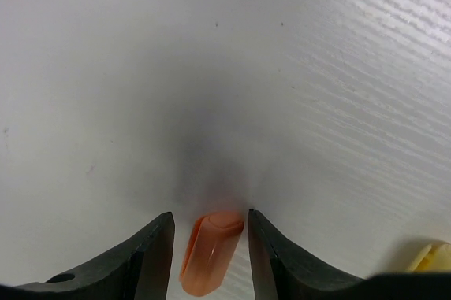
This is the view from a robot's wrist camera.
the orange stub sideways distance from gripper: Right by 0.3 centimeters
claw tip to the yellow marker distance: 9.8 centimeters
